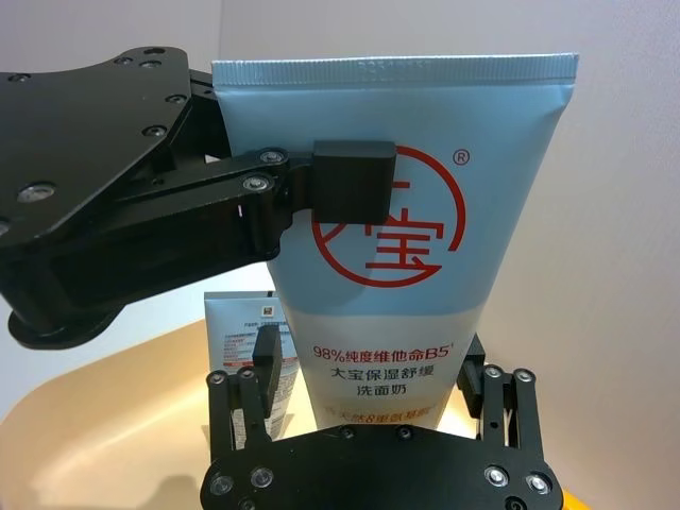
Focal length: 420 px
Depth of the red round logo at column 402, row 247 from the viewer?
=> Roughly 10.9 centimeters.
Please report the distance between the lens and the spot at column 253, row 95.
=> Roughly 9.2 centimeters.
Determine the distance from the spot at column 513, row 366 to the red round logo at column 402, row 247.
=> Roughly 33.5 centimeters.
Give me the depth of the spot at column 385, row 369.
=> Roughly 13.6 centimeters.
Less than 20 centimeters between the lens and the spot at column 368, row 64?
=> Yes.
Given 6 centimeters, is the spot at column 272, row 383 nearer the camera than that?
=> No.
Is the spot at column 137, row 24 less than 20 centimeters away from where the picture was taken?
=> No.
